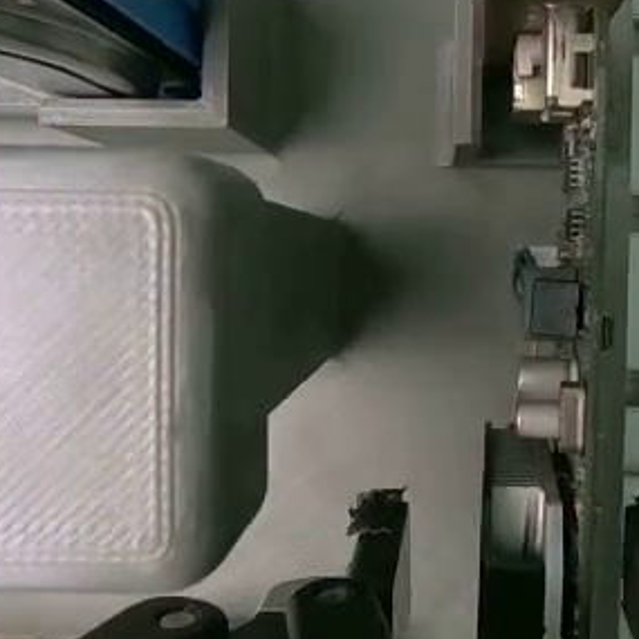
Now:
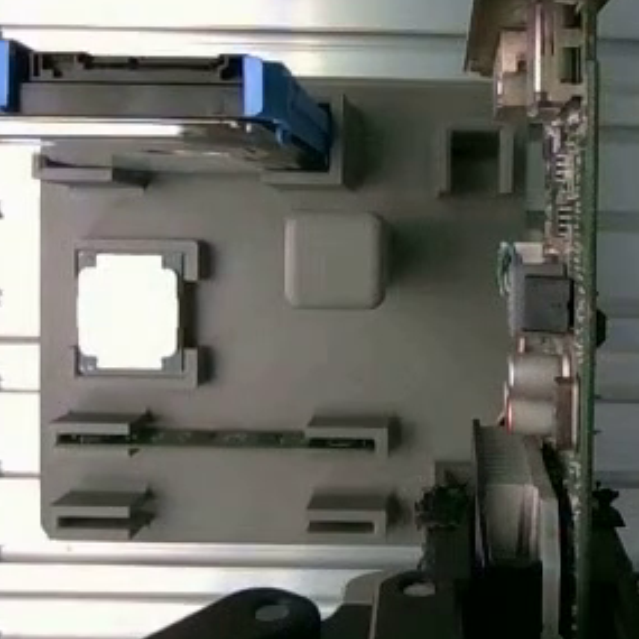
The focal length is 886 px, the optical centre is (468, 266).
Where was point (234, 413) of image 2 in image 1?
[35, 606]
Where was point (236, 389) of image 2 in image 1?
hidden
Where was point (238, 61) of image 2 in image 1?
out of view
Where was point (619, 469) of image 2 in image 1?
out of view
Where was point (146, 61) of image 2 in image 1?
out of view
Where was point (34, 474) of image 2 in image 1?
out of view
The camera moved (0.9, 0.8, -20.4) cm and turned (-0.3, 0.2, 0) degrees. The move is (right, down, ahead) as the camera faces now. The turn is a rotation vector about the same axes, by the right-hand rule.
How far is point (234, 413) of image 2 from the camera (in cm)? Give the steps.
Match in image 1: (35, 606)
Lens distortion: small
Corrected for the turn = (35, 606) rotated by (0.3, -0.2, 0) degrees = (32, 601)
Disparity in x = 32 - 234 = -202 px
Pixels from centre = 32 - 468 = -436 px
Depth = (focal length * move right - pixels from centre * move ahead) / disparity = (886 * 0.9 - (-436) * (-20.4)) / (-202) = (797.4 - 8894.4) / (-202) = -8097 / (-202) = 40.1 cm
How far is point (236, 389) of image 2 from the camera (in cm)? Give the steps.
Match in image 1: hidden, so can't triangulate
Depth by eye ~ 39.9 cm
